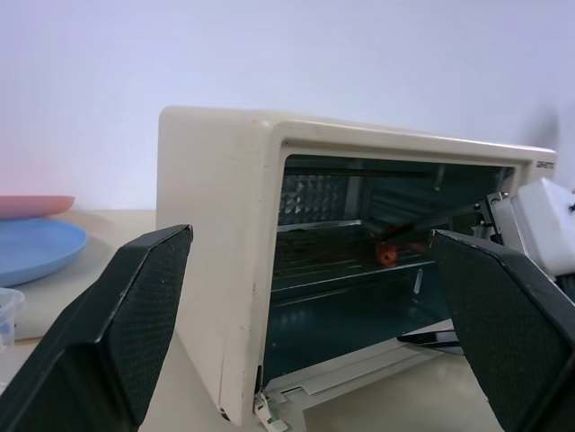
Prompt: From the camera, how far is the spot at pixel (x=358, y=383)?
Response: 21.9 centimeters

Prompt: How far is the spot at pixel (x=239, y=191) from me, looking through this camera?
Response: 17.6 centimeters

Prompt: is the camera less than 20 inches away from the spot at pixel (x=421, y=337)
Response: yes

